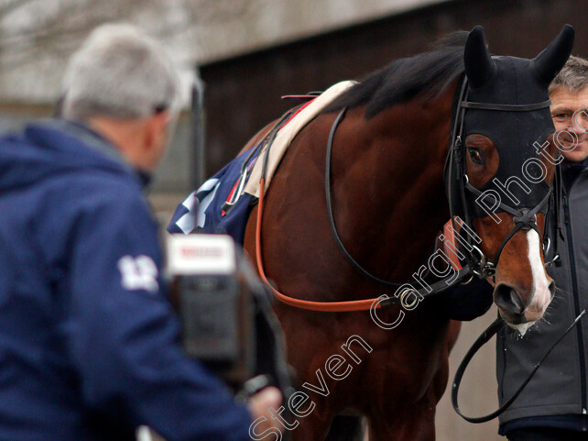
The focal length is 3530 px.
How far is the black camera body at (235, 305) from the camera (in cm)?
710.3
